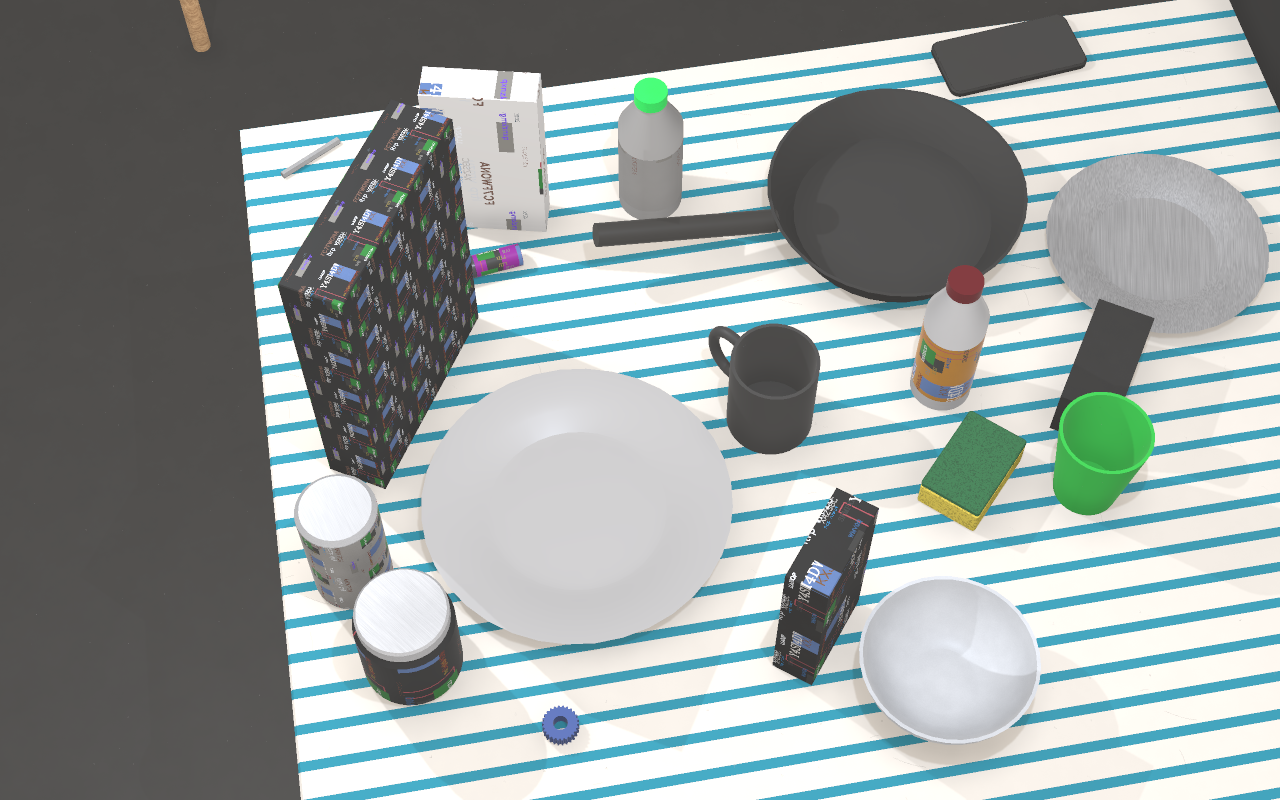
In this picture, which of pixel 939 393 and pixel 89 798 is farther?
pixel 89 798

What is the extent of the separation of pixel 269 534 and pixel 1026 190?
1315 millimetres

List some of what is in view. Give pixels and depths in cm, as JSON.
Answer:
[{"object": "gear", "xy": [563, 733], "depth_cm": 154.6}, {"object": "plate", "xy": [576, 506], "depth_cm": 166.0}]

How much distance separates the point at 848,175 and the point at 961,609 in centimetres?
46.8

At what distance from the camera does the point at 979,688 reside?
1573 mm

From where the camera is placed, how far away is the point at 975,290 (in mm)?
1581

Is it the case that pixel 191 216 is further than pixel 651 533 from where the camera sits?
Yes

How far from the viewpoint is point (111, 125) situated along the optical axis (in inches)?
120.70

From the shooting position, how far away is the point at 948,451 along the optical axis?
165.4 centimetres

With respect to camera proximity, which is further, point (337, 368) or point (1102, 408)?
point (1102, 408)

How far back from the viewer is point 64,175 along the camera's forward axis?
3015 millimetres

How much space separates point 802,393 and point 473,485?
0.295 meters

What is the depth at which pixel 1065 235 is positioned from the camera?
70.75 inches

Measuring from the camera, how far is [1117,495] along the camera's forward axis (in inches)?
64.28

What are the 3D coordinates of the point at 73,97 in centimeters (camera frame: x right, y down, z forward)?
(-90.7, -48.4, 309.5)

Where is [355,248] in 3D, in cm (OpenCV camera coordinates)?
(-21.4, -11.4, 145.8)

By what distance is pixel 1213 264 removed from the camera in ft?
5.872

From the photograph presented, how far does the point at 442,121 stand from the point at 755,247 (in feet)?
1.297
